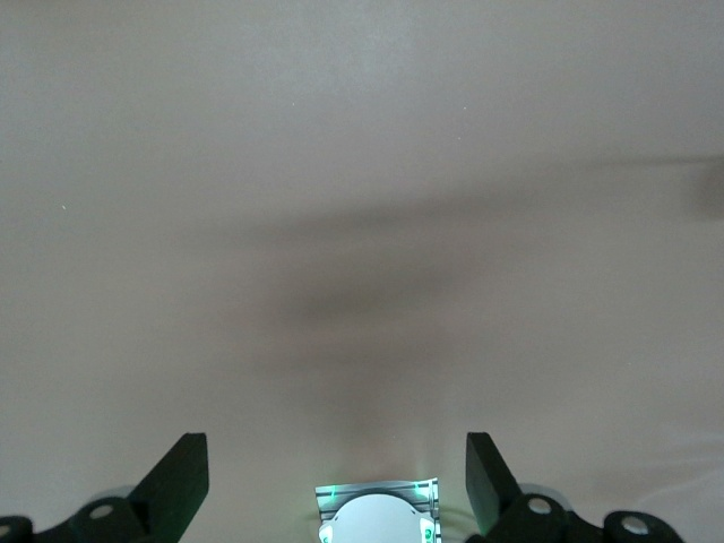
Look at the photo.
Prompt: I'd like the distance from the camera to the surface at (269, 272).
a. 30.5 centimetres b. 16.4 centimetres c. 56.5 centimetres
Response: c.

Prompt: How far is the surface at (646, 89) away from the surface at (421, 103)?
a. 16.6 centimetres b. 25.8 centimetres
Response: b.

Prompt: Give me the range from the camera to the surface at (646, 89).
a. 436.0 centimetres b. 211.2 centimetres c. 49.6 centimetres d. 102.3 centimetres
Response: c.

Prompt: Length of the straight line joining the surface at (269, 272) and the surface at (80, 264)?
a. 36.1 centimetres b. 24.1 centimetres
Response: b.

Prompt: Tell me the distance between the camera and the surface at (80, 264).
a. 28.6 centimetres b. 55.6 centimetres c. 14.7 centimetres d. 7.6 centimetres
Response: b.

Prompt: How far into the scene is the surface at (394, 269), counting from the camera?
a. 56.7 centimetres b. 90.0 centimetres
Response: a.

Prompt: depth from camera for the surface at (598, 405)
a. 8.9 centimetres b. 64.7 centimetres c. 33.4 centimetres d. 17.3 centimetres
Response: b.

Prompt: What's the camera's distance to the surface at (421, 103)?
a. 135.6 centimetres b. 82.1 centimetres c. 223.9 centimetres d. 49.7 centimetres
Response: d.

